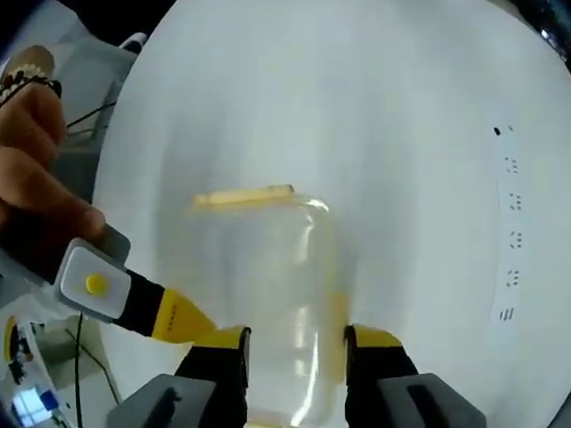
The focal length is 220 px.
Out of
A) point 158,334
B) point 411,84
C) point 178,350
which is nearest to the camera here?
point 158,334

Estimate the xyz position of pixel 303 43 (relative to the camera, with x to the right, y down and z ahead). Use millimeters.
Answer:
(20, -213, 212)

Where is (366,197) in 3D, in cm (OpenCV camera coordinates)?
(7.0, -1.5, 18.2)

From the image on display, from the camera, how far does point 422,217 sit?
0.169 meters

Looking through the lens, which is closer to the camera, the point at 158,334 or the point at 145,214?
the point at 158,334

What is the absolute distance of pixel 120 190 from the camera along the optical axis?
0.251m

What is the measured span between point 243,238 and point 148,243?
0.132 metres

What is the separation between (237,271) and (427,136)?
0.224 metres

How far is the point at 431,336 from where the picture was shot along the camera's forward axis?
0.153 meters

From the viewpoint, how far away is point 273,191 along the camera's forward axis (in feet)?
0.651

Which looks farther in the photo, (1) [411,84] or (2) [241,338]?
(1) [411,84]

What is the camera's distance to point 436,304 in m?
0.157

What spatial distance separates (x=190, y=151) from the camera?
0.742 feet

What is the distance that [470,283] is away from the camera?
5.90 inches

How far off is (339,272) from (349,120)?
141mm

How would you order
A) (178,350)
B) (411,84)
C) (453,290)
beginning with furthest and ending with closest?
1. (178,350)
2. (411,84)
3. (453,290)

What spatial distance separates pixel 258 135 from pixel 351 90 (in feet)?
0.350

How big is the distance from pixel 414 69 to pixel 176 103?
296 mm

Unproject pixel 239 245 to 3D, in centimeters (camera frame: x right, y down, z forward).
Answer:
(-4.2, 2.8, 19.6)

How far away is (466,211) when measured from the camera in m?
0.159

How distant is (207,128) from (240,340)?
0.712ft

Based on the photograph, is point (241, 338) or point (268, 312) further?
point (268, 312)

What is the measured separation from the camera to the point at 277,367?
171 mm
